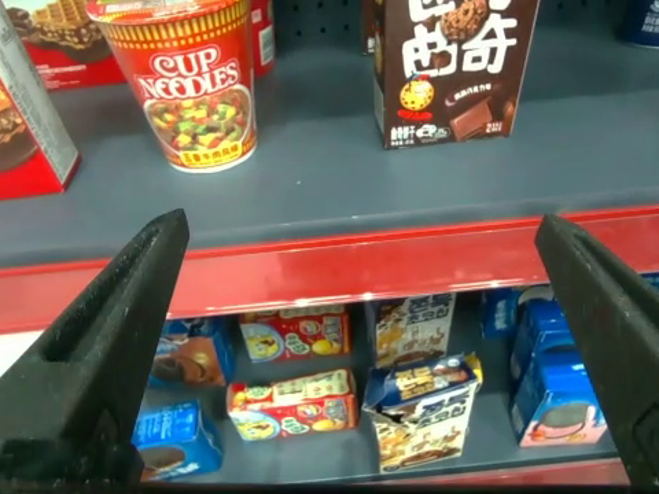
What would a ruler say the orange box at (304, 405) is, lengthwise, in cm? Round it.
16 centimeters

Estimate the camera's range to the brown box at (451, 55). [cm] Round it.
28 centimeters

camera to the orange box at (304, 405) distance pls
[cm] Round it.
56 centimeters

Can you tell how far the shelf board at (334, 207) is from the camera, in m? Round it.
0.27 meters

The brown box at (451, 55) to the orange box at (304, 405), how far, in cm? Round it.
43 centimeters

